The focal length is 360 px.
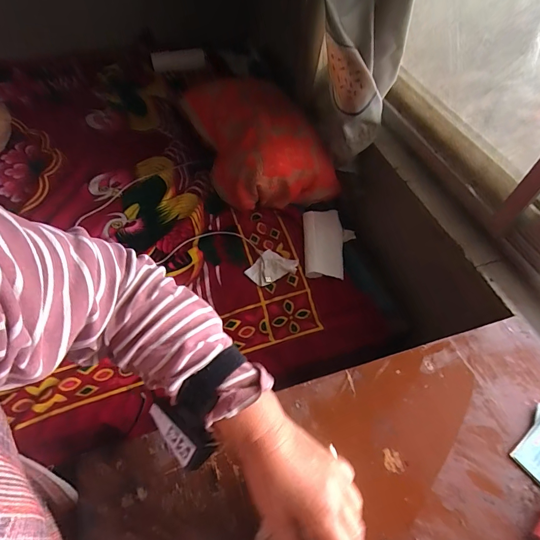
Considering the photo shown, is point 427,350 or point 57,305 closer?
point 57,305

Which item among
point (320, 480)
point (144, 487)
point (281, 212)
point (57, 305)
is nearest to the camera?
point (57, 305)

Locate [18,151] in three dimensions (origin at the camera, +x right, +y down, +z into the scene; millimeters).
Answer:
(-727, -342, 1026)

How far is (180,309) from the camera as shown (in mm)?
317

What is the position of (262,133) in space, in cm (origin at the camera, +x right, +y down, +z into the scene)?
(-1.9, -35.7, 92.8)

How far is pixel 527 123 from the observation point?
58.4 cm

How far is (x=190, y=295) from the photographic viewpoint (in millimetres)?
329

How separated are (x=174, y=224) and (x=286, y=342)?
42.6 cm

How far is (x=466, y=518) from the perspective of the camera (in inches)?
14.68

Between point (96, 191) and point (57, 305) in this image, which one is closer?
point (57, 305)

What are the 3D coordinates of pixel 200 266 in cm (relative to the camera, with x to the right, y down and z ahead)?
(-15.9, -0.9, 81.8)

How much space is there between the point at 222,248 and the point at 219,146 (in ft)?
1.106

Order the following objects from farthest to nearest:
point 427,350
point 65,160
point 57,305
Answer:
point 65,160 → point 427,350 → point 57,305

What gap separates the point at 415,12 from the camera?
688 mm

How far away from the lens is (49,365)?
246 mm

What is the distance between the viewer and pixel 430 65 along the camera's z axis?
0.725 m

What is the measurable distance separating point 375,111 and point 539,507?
0.709m

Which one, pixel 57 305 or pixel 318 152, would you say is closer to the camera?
pixel 57 305

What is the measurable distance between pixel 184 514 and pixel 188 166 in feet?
2.971

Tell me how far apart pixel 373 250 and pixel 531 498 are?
20.10 inches

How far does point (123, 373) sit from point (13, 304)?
0.550 metres

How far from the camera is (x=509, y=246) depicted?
60.8cm

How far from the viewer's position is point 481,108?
24.53 inches
